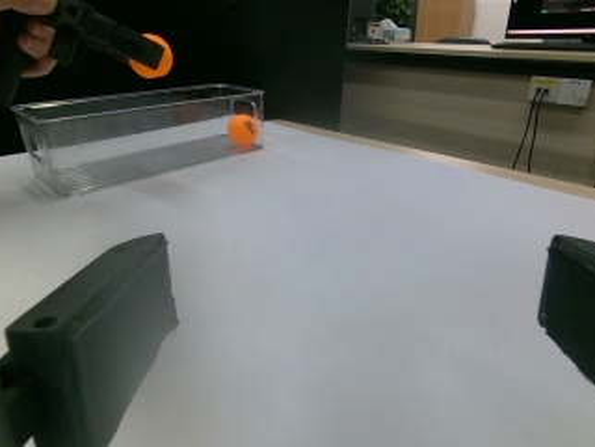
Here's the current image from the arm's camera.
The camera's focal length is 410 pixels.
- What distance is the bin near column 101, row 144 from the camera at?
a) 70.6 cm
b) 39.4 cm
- b
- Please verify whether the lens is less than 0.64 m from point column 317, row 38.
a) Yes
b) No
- b
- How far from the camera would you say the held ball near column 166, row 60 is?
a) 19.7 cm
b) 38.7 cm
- b
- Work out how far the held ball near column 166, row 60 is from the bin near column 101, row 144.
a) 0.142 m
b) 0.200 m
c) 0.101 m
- c
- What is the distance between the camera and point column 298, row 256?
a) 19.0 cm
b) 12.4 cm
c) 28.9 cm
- c
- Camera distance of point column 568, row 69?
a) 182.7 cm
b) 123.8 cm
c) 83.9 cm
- b
